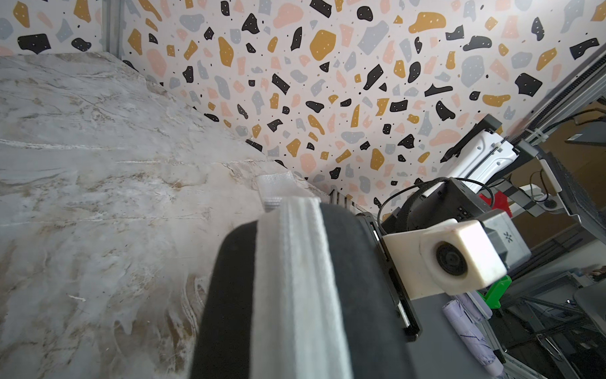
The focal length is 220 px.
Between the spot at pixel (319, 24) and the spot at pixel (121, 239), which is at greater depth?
The spot at pixel (319, 24)
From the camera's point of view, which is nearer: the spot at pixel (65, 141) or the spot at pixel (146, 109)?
The spot at pixel (65, 141)
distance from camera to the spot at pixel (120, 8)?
Approx. 22.6 inches
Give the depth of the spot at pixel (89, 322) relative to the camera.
Approx. 9.0 inches
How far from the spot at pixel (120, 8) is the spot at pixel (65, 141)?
Approx. 16.7 inches
